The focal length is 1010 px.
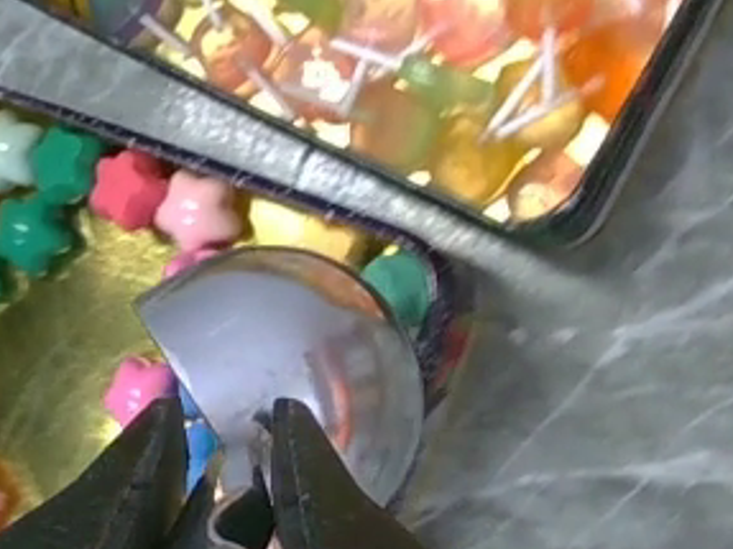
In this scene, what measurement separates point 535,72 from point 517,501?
0.104 m

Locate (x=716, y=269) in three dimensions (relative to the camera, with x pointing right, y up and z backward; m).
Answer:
(0.081, 0.001, -0.243)

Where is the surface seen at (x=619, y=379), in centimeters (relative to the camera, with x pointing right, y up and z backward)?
(6.0, -2.5, -24.8)

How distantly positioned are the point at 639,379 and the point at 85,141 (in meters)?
0.157

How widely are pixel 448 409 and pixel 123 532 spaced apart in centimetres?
17.4

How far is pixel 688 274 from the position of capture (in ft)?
0.805

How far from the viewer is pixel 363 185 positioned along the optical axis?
26.8 cm

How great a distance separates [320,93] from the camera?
0.259 metres

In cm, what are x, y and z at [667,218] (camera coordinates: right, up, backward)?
(7.1, 1.3, -24.7)

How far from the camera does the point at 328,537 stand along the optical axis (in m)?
0.092

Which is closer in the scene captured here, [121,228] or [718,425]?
[718,425]

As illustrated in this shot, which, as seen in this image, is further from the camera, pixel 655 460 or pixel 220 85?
pixel 220 85

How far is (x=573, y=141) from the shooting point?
0.783 feet

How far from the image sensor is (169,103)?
11.32 inches

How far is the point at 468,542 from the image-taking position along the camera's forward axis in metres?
0.256

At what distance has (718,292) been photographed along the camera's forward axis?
243 millimetres

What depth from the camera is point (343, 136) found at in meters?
0.257

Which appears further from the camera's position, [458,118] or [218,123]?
[218,123]

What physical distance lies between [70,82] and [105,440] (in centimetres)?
10.8

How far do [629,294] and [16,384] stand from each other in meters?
0.175

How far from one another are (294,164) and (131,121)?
54mm
